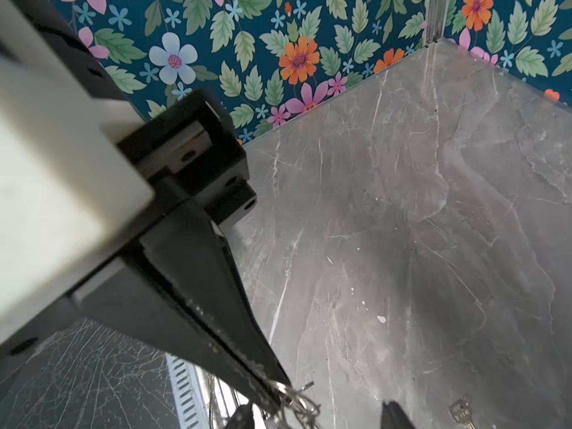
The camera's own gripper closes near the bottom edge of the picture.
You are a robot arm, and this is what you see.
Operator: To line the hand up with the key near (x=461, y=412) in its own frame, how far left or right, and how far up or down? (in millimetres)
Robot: Right by 182 mm and down by 250 mm.
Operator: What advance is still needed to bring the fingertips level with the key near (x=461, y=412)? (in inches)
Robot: 7.0 in.
